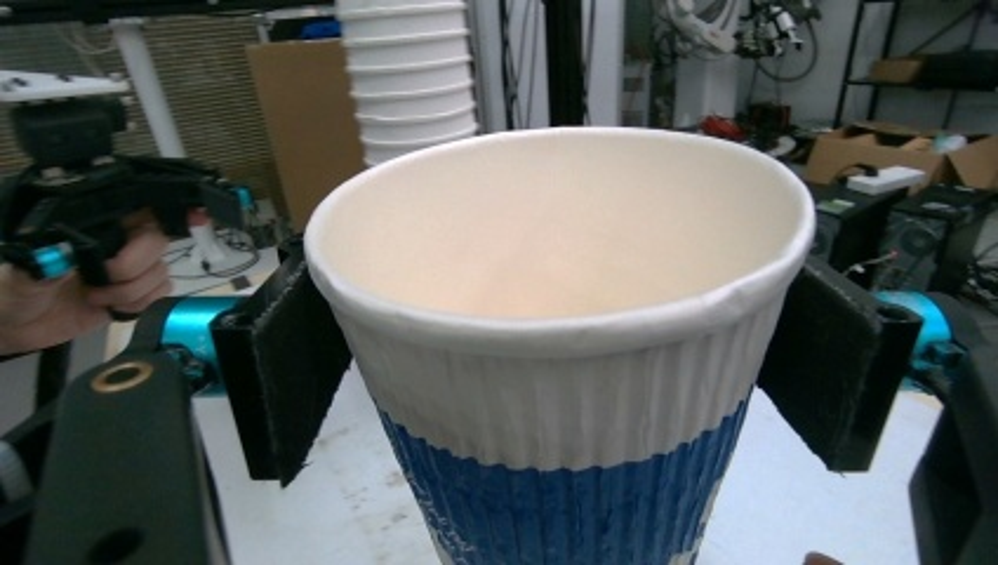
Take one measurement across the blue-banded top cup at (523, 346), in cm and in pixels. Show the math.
Real size: about 5.4 cm
Edges: (351, 346), (766, 346)
Size in pixels = 766 - 351 = 415 px
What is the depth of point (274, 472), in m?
0.077
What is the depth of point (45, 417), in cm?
6.4
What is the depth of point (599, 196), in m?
0.106
